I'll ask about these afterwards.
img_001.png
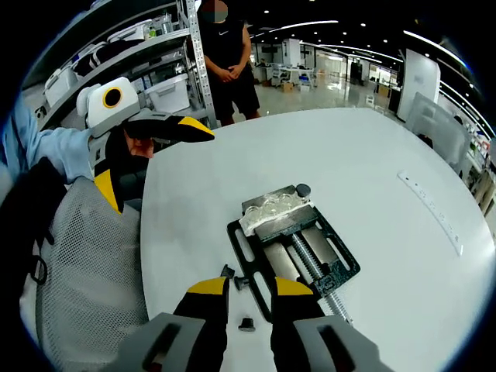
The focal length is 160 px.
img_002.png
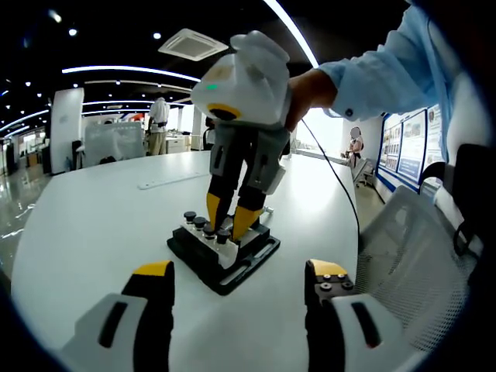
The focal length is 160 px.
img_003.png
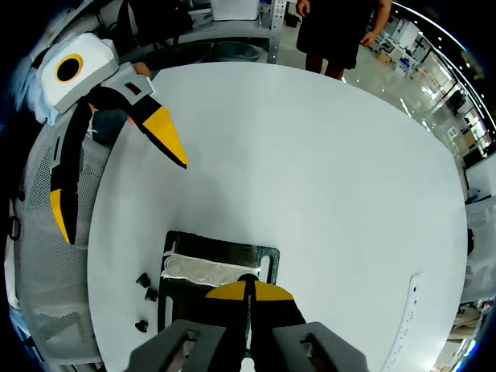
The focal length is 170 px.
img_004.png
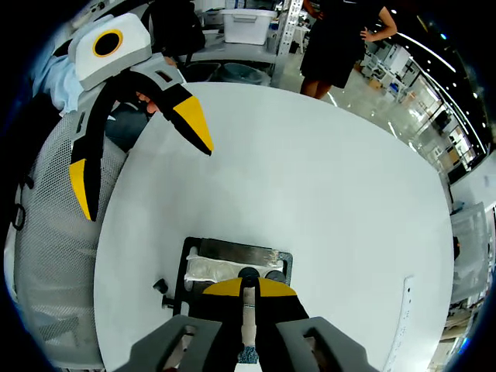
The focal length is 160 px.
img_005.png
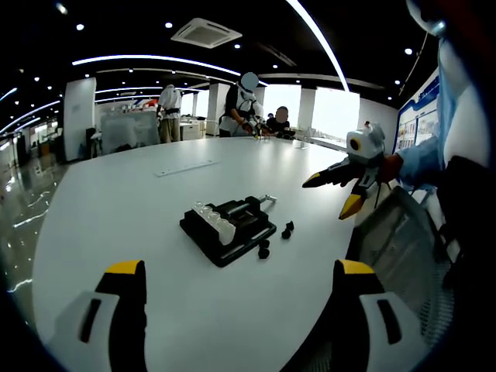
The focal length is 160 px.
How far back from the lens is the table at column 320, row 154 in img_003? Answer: Approximately 9.3 in
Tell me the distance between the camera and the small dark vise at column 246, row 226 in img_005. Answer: Approximately 11.2 in
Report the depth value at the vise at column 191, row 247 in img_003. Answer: Approximately 5.8 in
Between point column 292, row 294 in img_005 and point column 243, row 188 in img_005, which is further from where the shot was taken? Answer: Point column 243, row 188 in img_005
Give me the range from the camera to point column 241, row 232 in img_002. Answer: Approximately 7.0 in
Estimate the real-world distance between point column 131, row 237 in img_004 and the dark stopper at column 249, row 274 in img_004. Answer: Approximately 7.0 in
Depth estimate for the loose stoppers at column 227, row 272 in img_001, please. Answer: Approximately 7.2 in
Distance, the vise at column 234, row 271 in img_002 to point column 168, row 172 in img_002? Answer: Approximately 22.5 in
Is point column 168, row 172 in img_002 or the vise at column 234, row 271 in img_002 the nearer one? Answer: The vise at column 234, row 271 in img_002
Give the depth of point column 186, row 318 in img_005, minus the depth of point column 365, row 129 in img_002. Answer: -138.2 in
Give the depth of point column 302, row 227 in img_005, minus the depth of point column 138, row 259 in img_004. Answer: 6.4 in
